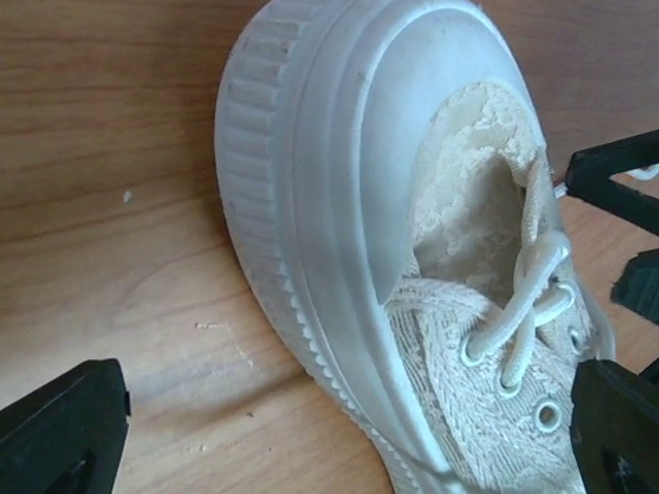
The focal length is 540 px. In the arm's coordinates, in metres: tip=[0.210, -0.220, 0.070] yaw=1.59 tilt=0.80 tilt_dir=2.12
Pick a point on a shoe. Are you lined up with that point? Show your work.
Shoe: pixel (400, 240)
Where the gripper would land if lowered straight down: (194, 320)
Error right in the picture ≈ 0.024 m
Error up in the picture ≈ 0.024 m
Picture right, in the arm's axes = (cos(yaw), sin(yaw)) = (cos(1.59), sin(1.59)) = (-0.019, 1.000)
Picture up, in the arm's axes = (-sin(yaw), cos(yaw)) = (-1.000, -0.019)
Move = error right × picture right + error up × picture up = 0.024 × (-0.019, 1.000) + 0.024 × (-1.000, -0.019) = (-0.024, 0.024) m
New position = tip + move = (0.210, -0.220) + (-0.024, 0.024) = (0.186, -0.196) m
Distance to move = √((-0.024)² + 0.024²) = 0.034 m
Lined up (within 0.02 m)? 0.034 ≥ 0.02, so no
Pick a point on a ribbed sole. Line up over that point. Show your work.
Ribbed sole: pixel (255, 108)
Where the gripper would land if lowered straight down: (194, 320)
Error right in the picture ≈ 0.001 m
Error up in the picture ≈ 0.053 m
Picture right, in the arm's axes = (cos(yaw), sin(yaw)) = (cos(1.59), sin(1.59)) = (-0.019, 1.000)
Picture up, in the arm's axes = (-sin(yaw), cos(yaw)) = (-1.000, -0.019)
Move = error right × picture right + error up × picture up = 0.001 × (-0.019, 1.000) + 0.053 × (-1.000, -0.019) = (-0.053, 0.000) m
New position = tip + move = (0.210, -0.220) + (-0.053, 0.000) = (0.157, -0.220) m
Distance to move = √((-0.053)² + 0.000²) = 0.053 m
Lined up to begin with (within 0.02 m)? 0.053 ≥ 0.02, so no
